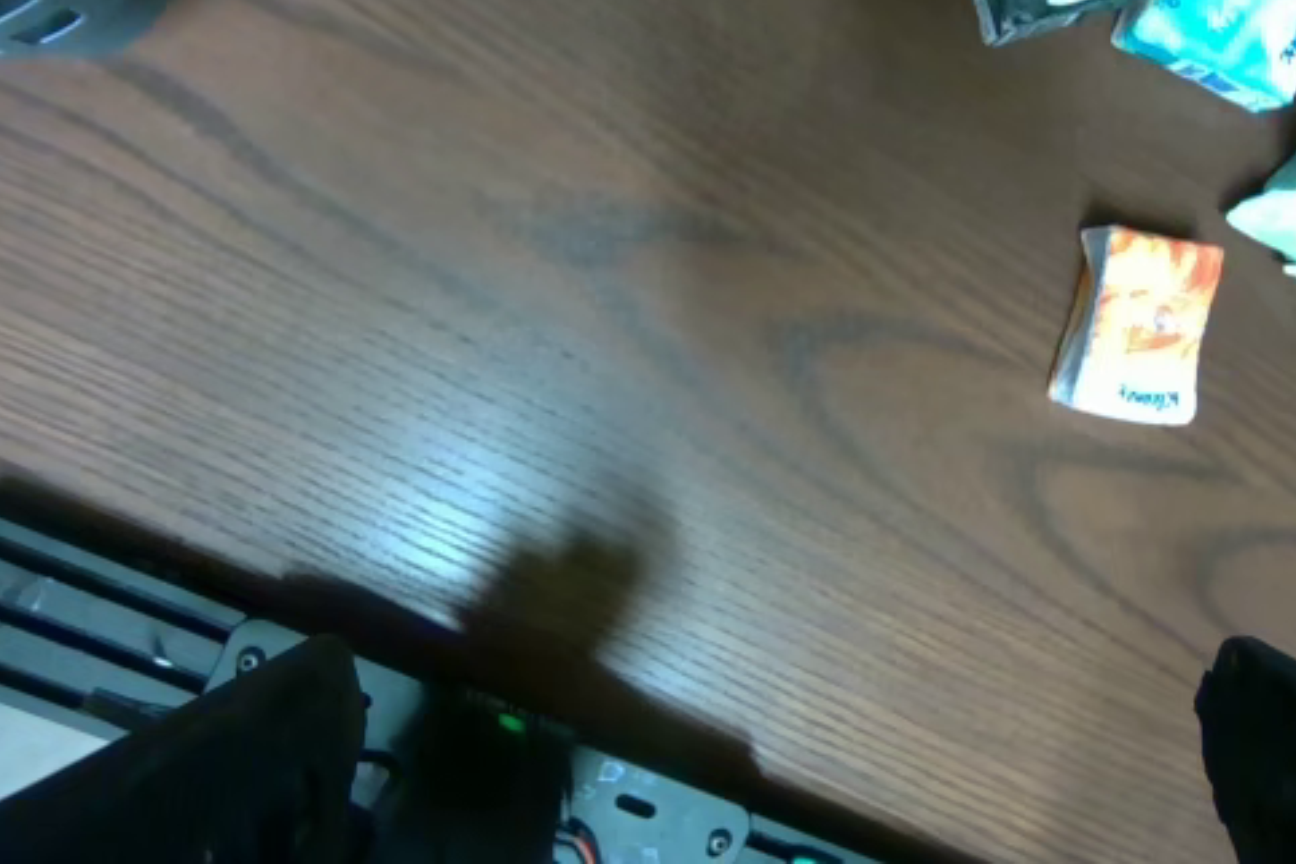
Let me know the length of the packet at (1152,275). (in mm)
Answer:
That's around 72 mm.
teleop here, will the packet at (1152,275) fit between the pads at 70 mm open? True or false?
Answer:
True.
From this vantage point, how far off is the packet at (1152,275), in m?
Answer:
About 0.336 m from the camera.
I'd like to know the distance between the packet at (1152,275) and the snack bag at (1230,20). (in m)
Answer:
Estimated: 0.105 m.
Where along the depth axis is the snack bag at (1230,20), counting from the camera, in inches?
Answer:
13.3 in or so.
